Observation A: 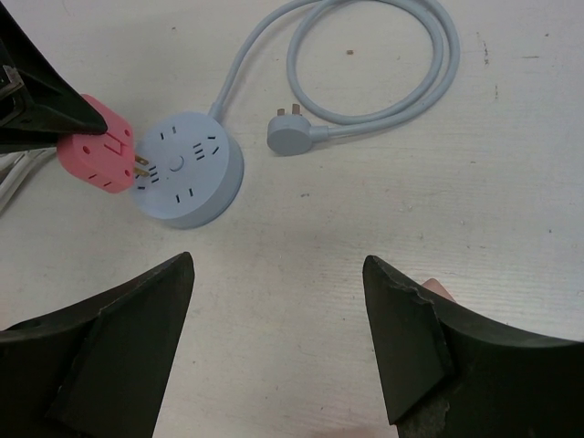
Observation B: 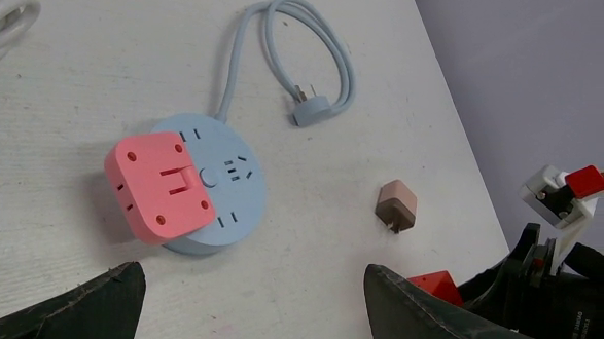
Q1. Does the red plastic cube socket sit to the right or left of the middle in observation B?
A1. left

